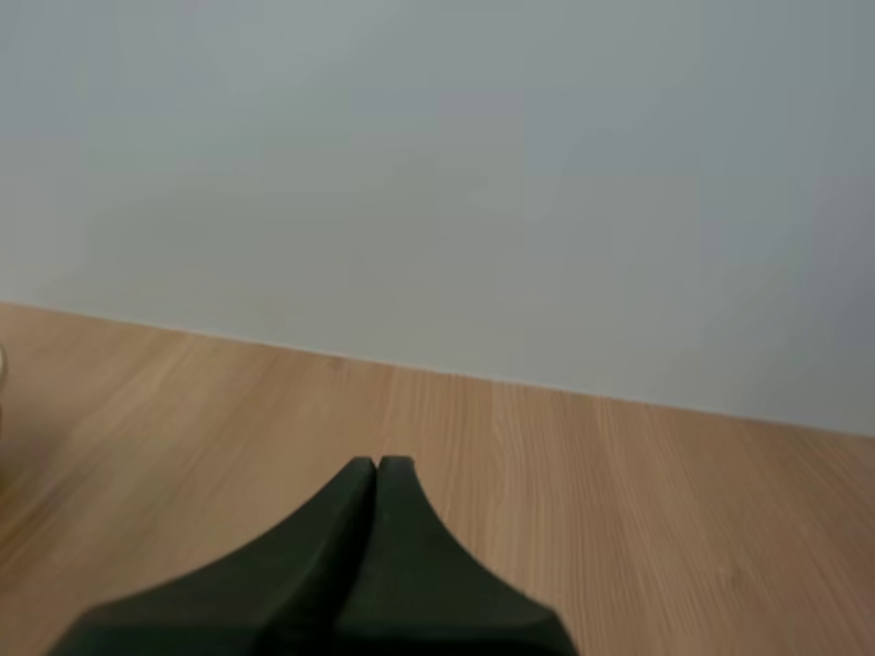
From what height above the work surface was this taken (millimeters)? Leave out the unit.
240
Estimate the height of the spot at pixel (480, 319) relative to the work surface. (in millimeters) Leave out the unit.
53
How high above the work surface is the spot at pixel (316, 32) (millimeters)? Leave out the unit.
238
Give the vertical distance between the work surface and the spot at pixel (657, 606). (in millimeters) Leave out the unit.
0
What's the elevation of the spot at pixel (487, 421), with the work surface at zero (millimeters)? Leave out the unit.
0
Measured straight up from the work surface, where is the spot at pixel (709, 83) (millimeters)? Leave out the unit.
238
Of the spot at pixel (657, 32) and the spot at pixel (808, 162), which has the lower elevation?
spot at pixel (808, 162)
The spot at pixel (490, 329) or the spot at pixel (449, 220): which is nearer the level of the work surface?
spot at pixel (490, 329)
